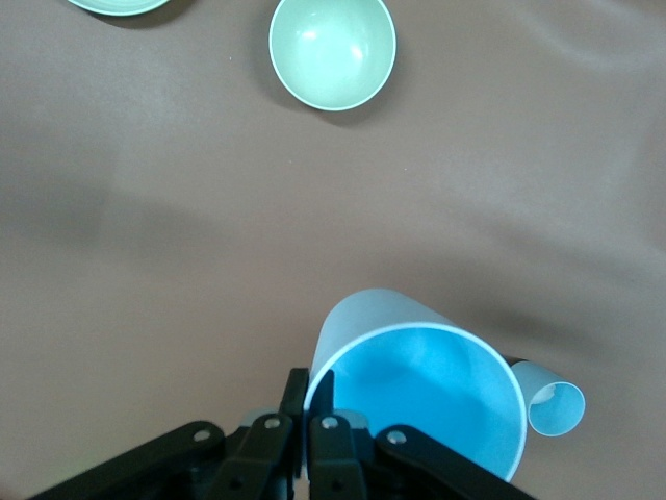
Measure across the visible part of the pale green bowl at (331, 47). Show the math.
True size ≈ 13.3 cm
Edge pixels: (271, 55), (394, 55)
Apparent size = 394 - 271 = 123 px
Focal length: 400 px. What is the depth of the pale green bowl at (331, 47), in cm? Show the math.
Distance from the camera = focal length × true size / apparent size = 400 × 13.3 / 123 = 43.3 cm
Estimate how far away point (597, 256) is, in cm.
56.1
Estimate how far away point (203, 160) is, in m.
0.49
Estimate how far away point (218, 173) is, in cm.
49.3
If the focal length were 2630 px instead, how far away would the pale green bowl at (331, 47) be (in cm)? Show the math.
Distance from the camera = focal length × true size / apparent size = 2630 × 13.3 / 123 = 284.4 cm
